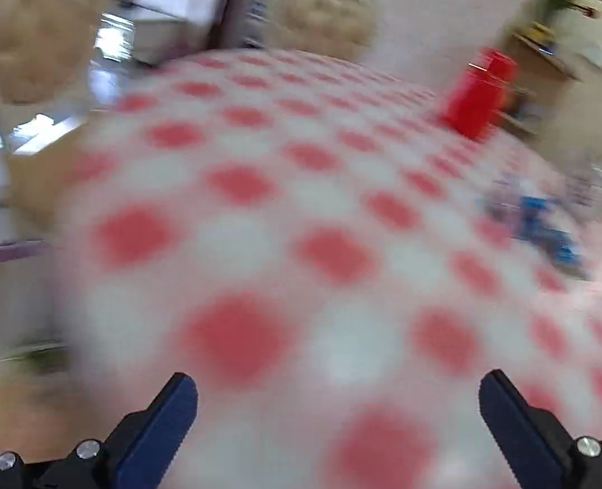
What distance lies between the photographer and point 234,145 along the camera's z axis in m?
0.367

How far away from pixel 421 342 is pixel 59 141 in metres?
0.955

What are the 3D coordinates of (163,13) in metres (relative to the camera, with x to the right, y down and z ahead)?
(-1.360, -2.219, 2.561)

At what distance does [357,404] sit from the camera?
0.189 m

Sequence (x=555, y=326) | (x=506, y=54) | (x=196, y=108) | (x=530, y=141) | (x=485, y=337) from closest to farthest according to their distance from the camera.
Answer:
(x=485, y=337)
(x=555, y=326)
(x=196, y=108)
(x=506, y=54)
(x=530, y=141)

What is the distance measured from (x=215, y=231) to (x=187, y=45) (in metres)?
2.932

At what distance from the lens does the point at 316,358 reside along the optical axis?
0.206 m

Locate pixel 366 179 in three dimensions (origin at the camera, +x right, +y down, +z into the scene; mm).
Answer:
(76, -77, 398)

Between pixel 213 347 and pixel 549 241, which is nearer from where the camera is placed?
pixel 213 347

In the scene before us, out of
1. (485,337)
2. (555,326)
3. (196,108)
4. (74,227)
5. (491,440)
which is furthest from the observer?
(196,108)

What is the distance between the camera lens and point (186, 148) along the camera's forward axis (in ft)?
1.106

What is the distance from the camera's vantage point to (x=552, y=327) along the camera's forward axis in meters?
0.308

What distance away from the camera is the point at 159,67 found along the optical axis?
2.569 m

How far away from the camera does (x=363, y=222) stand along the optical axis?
330 mm

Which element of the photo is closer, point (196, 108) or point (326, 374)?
point (326, 374)

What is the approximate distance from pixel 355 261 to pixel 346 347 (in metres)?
0.085

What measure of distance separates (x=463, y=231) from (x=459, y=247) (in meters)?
0.042

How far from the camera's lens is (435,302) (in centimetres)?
27.7

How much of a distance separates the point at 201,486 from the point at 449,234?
1.145 feet

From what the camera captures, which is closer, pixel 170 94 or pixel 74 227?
pixel 74 227

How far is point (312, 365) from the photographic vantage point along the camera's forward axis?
0.202 m

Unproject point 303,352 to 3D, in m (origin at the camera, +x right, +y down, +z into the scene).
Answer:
(0.001, 0.067, 0.207)

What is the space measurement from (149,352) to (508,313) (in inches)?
12.62
